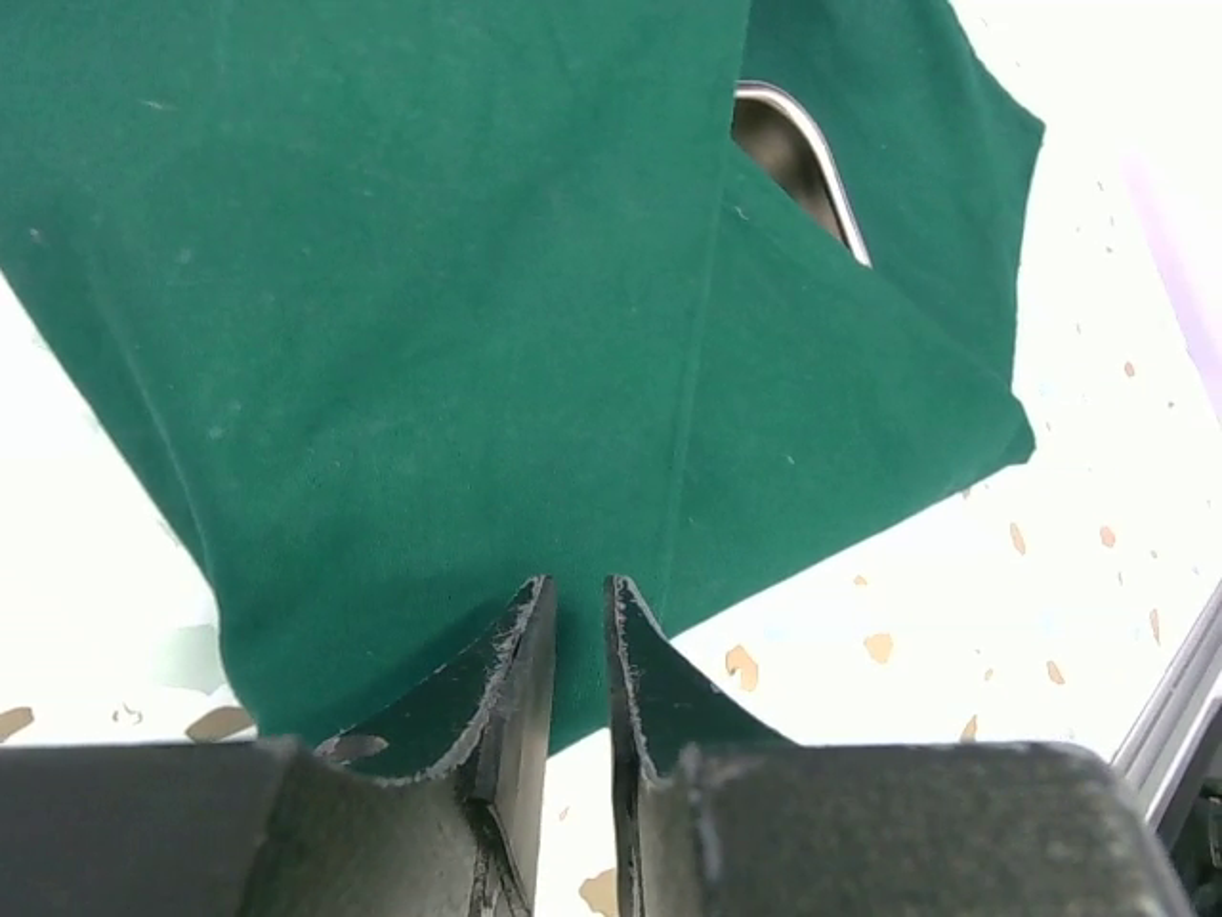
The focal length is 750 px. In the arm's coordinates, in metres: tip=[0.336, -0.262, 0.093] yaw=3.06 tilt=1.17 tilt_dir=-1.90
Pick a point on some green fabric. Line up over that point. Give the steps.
Green fabric: at (426, 295)
Going straight down, the gripper lands at: (535, 595)
Gap right in the picture ≈ -0.030 m
Gap up in the picture ≈ 0.065 m
Picture right, in the arm's axes = (cos(yaw), sin(yaw)) = (cos(3.06), sin(3.06)) = (-0.997, 0.082)
Picture up, in the arm's axes = (-sin(yaw), cos(yaw)) = (-0.082, -0.997)
Move = gap right × picture right + gap up × picture up = -0.030 × (-0.997, 0.082) + 0.065 × (-0.082, -0.997) = (0.025, -0.067) m
New position = tip + move = (0.336, -0.262) + (0.025, -0.067) = (0.361, -0.329) m
Distance to move = √(0.025² + (-0.067)²) = 0.072 m
Lined up already (within 0.02 m)? 0.072 ≥ 0.02, so no
